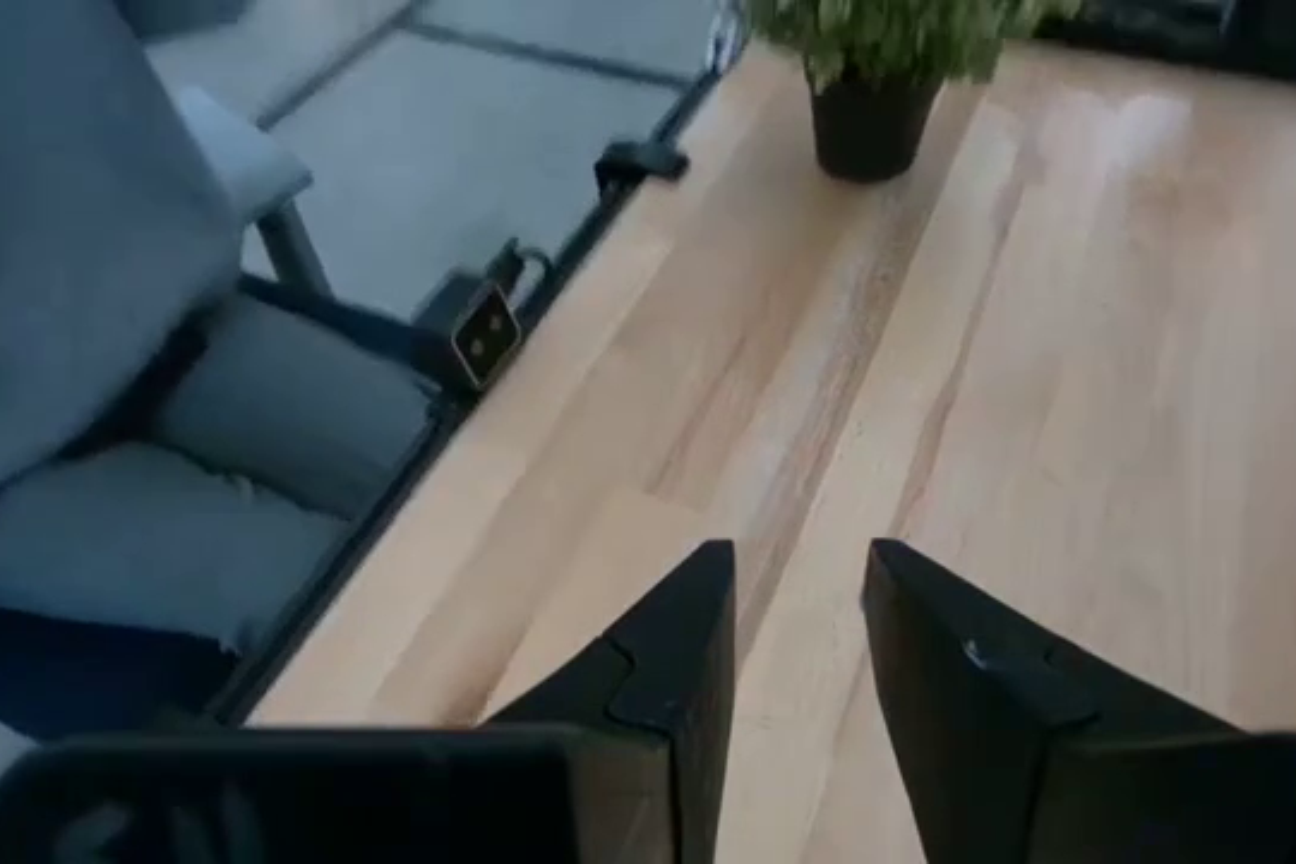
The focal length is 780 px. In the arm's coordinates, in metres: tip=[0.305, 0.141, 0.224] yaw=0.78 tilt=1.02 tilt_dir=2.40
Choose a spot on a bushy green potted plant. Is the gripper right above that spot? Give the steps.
Bushy green potted plant: pixel (879, 49)
Where the gripper would land: (798, 862)
Offset right in the image ~ 0.063 m
Offset up in the image ~ 0.345 m
Image right, in the arm's axes = (cos(yaw), sin(yaw)) = (cos(0.78), sin(0.78)) = (0.711, 0.703)
Image up, in the arm's axes = (-sin(yaw), cos(yaw)) = (-0.703, 0.711)
Move = offset right * image right + offset up * image up = 0.063 * (0.711, 0.703) + 0.345 * (-0.703, 0.711) = (-0.198, 0.290) m
Goal = tip + move = (0.305, 0.141) + (-0.198, 0.290) = (0.107, 0.431) m
Length of the move = sqrt((-0.198)**2 + 0.290**2) = 0.351 m
Lined up (within 0.02 m)? 0.351 >= 0.02, so no
